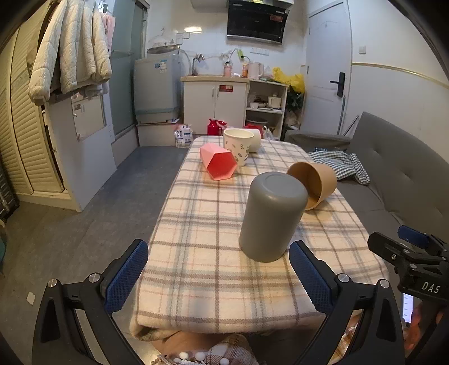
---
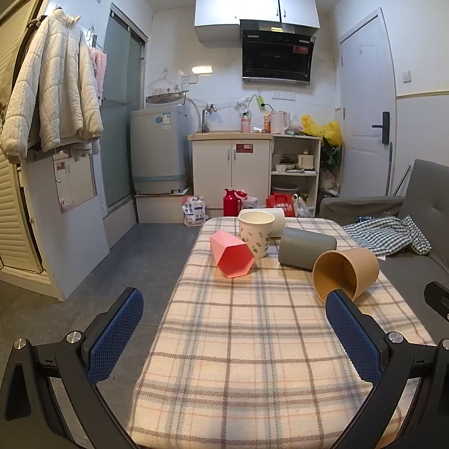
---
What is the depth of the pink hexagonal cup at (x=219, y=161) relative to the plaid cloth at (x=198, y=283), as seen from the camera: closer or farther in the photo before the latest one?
farther

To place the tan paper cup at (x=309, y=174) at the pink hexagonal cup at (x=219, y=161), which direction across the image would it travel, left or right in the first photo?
left

